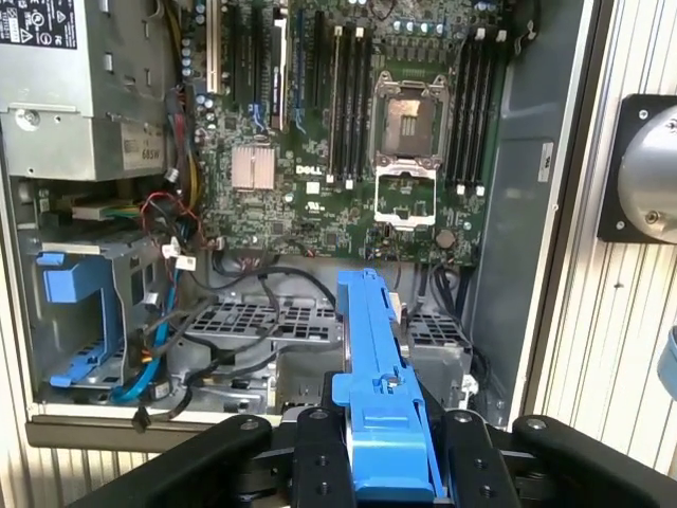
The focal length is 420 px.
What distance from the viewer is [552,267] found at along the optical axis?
1.057ft

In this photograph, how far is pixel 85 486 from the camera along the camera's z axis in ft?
1.95

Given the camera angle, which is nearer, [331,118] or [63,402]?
[63,402]

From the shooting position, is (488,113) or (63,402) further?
(488,113)

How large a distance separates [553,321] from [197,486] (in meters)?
0.31

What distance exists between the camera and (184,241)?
0.41 m

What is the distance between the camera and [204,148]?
442 mm

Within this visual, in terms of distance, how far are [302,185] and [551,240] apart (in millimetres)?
251

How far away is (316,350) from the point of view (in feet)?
1.32

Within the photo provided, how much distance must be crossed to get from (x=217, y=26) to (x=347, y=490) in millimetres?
438

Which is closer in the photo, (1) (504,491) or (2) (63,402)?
(1) (504,491)

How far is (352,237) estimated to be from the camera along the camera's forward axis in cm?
46.7

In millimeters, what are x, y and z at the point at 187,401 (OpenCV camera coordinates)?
(-117, 111, 326)

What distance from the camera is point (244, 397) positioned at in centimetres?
38.9

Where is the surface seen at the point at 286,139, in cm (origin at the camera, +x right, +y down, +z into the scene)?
(-5.5, -12.7, 44.0)

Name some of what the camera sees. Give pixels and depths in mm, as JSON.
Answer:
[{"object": "motherboard", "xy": [348, 127], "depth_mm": 434}, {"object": "drive cage", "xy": [85, 316], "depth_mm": 408}, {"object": "disk", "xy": [376, 380], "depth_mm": 122}]

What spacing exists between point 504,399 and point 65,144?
0.41m

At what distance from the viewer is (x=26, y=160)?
30.0 cm
